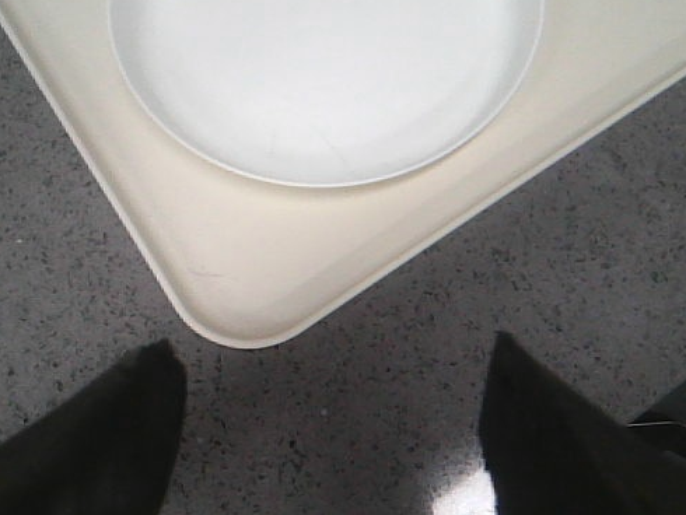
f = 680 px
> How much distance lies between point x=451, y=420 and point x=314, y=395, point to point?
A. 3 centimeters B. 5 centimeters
B. 5 centimeters
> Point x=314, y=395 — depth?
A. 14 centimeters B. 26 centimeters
B. 26 centimeters
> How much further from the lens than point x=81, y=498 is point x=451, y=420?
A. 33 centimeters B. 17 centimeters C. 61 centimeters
B. 17 centimeters
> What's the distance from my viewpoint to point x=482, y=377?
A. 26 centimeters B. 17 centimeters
A. 26 centimeters
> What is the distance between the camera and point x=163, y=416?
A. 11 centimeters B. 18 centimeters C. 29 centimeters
A. 11 centimeters
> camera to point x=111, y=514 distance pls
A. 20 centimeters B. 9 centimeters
B. 9 centimeters
